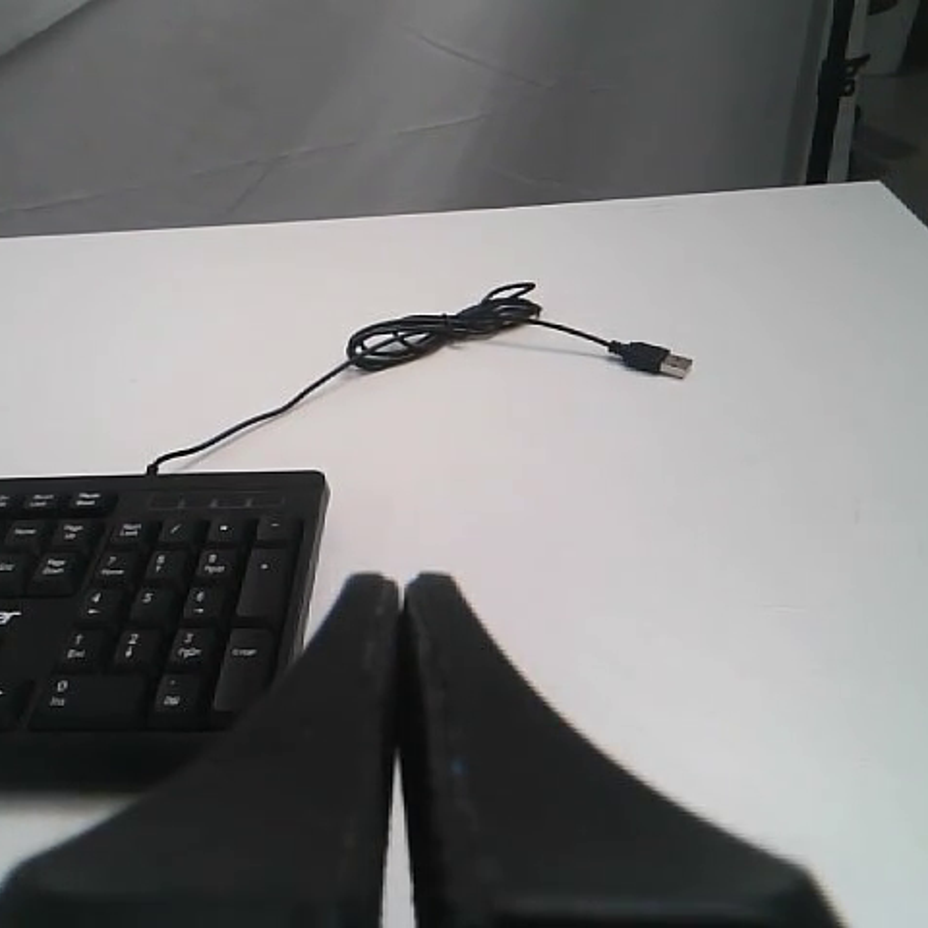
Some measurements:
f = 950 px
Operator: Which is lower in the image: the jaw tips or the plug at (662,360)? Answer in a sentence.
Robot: In the image, the jaw tips appear lower than the plug at (662,360).
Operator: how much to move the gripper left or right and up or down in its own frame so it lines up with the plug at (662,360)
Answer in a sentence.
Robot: The sideways and vertical offset from the gripper's axis to the plug at (662,360) is 140mm to the right and 63mm down.
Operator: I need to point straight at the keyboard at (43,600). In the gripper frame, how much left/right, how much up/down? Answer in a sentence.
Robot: To center the keyboard at (43,600) on the tool axis, the gripper moves 125mm to the left and 109mm down.
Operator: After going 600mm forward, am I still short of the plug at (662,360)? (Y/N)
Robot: N
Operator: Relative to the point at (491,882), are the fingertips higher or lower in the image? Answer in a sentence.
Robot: In the image, the fingertips appear higher than the point at (491,882).
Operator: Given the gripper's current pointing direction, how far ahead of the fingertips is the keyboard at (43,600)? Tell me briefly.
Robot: Around 207mm forward.
